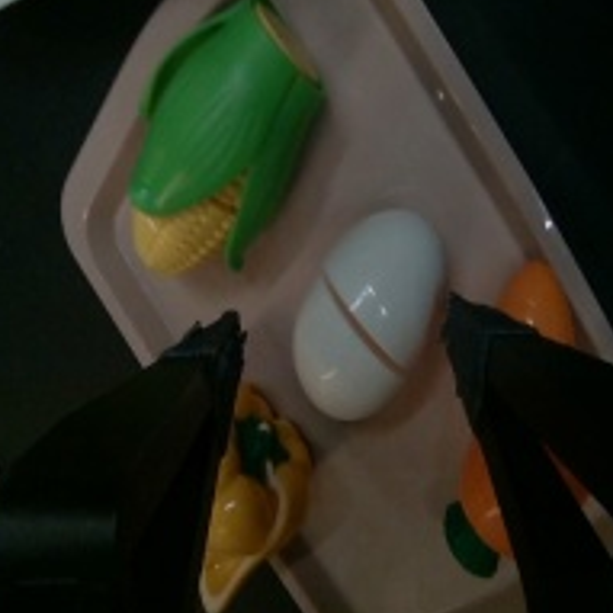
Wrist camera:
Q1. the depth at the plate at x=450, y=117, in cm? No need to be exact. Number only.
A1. 16

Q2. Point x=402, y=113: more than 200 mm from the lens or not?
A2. No

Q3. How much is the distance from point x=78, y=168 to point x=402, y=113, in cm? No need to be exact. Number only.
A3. 13

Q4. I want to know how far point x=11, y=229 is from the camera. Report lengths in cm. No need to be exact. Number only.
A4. 24

